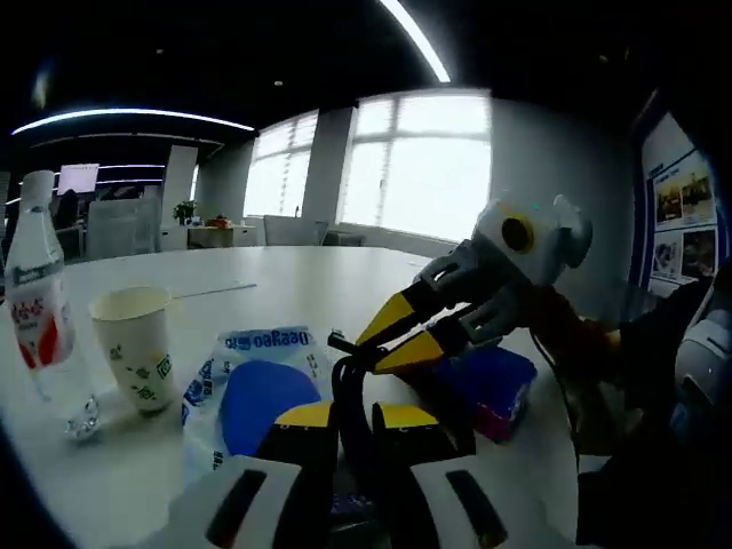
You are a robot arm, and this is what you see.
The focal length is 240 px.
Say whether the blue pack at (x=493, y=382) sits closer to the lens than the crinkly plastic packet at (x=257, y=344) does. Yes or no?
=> Yes
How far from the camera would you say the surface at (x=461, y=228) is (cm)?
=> 216.4 cm
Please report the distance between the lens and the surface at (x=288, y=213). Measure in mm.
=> 3445 mm
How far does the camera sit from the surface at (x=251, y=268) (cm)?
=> 62.7 cm
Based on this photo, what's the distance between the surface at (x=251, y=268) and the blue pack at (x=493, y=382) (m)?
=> 0.636 m
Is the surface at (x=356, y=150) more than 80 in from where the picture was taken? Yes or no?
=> Yes
